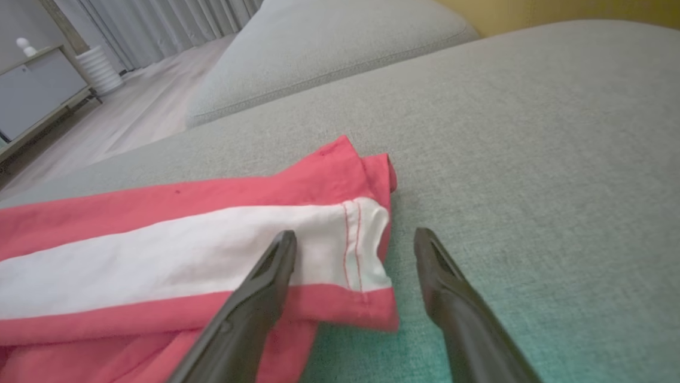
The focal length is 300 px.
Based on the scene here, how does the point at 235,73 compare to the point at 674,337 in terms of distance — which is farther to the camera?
the point at 235,73

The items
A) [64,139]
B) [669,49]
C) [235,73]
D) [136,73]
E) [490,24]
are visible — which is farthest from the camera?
[136,73]

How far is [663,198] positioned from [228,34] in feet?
12.489

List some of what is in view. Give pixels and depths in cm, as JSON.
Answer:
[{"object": "low cabinet", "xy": [21, 88], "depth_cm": 192.0}]

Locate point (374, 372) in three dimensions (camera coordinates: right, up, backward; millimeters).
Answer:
(12, -66, -102)

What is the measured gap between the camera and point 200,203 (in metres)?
0.148

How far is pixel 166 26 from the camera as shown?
10.454ft

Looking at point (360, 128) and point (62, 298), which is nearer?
point (62, 298)

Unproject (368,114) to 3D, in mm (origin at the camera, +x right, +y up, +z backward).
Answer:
(23, 61, -240)

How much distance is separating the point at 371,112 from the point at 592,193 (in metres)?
0.157

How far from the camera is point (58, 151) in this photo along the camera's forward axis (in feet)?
6.160

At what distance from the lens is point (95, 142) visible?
1.776 m

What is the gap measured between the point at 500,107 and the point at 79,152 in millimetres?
2236

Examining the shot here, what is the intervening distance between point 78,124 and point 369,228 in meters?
2.950

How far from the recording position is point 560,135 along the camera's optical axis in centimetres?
16.5

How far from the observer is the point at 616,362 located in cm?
8.5

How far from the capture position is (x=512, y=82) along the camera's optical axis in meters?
0.225

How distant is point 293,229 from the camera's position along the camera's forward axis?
112 millimetres
